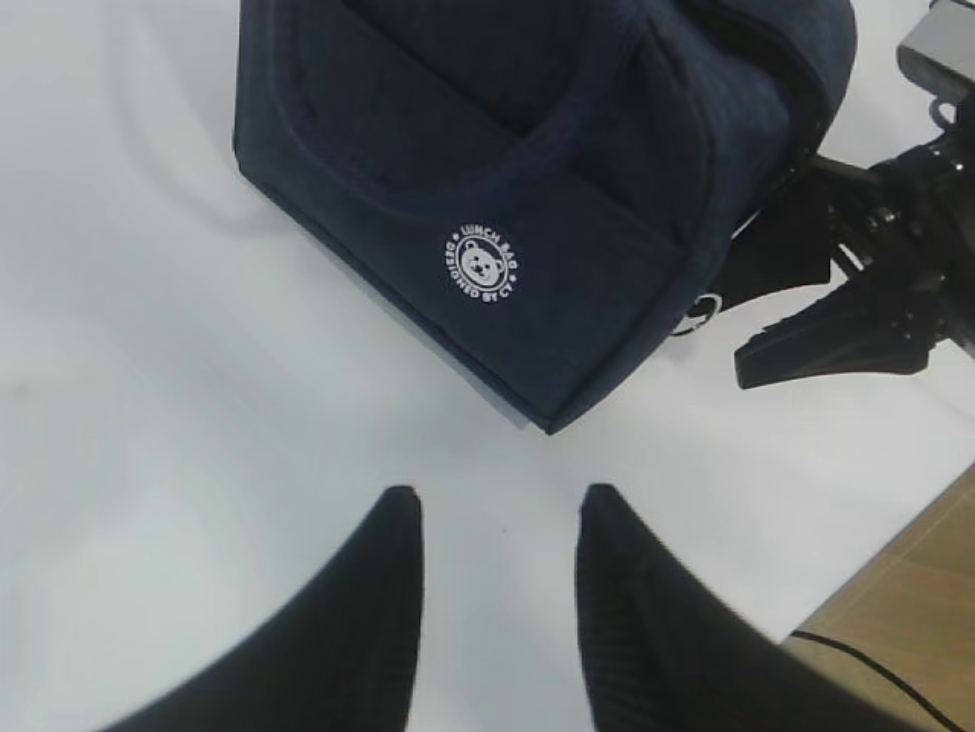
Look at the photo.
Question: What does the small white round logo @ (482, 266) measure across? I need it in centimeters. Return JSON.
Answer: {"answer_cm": 3.3}

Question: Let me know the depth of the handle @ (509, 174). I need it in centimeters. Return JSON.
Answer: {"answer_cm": 25.6}

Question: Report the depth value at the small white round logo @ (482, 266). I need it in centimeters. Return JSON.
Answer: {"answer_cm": 30.0}

